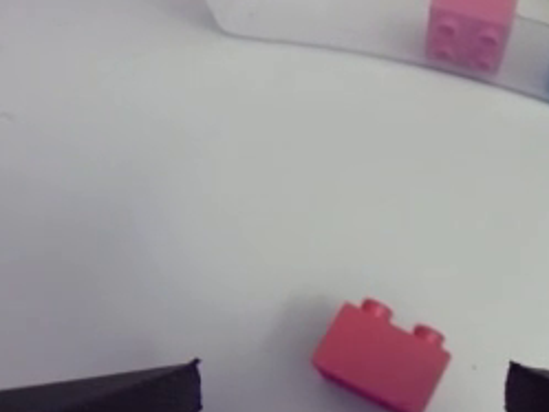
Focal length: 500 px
- is the surface at column 536, row 49 more distant from the lens than the surface at column 102, row 23
- no
- How far does the surface at column 448, row 71 lie from the point of view of this shot?
- approx. 192mm
- Where along the depth axis is the red two-stud duplo brick near column 384, row 355, counting from the camera?
- approx. 120mm
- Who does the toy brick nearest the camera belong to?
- I can't tell from the photo who owns it.
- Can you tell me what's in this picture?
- A red toy brick with two studs sits on a white surface near two dark gripper fingers, with a pinkish-red brick on a pale tray-like piece at the top and a bit of something blue at the right edge.
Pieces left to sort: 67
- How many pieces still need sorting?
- 67 pieces
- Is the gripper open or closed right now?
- It's open.
